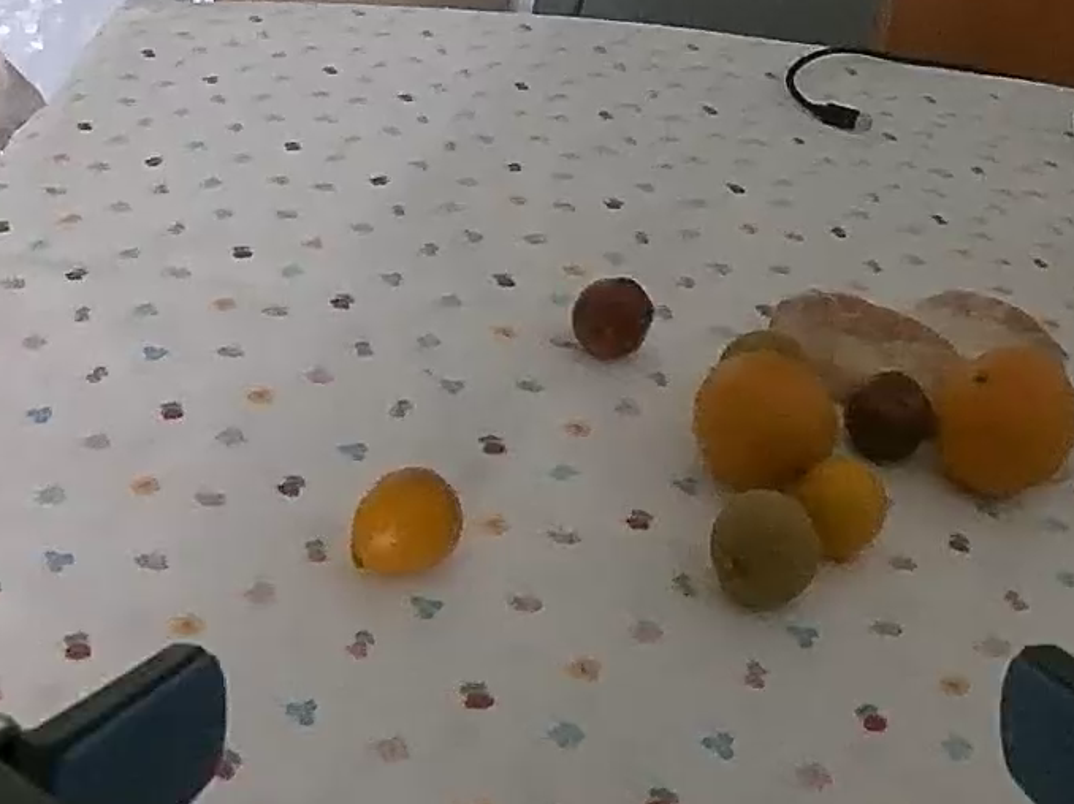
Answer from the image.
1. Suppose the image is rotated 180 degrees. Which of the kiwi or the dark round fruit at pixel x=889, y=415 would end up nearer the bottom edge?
the dark round fruit
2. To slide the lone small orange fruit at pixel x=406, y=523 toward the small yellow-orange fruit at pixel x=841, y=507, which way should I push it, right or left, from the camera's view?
right
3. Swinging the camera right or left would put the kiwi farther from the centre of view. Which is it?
left
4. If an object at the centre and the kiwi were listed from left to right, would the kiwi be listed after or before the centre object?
after
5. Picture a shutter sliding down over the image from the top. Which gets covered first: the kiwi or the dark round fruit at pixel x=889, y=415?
the dark round fruit
